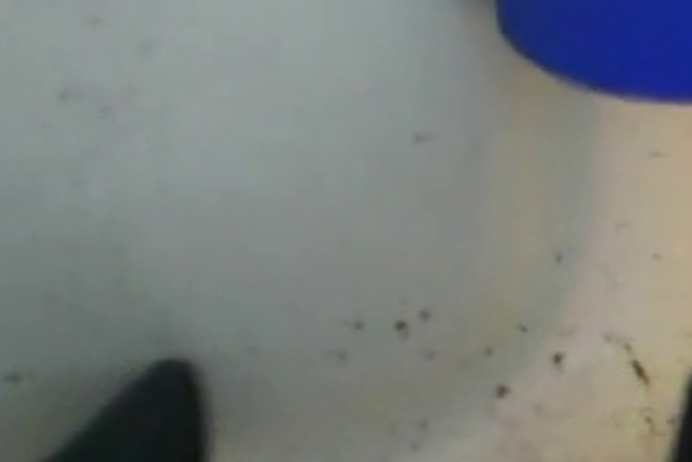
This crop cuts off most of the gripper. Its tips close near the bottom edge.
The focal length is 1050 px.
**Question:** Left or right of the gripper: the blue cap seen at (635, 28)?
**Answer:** Right

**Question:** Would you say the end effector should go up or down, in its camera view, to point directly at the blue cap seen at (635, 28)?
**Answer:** Up

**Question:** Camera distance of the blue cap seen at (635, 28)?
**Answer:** Around 0.090 m

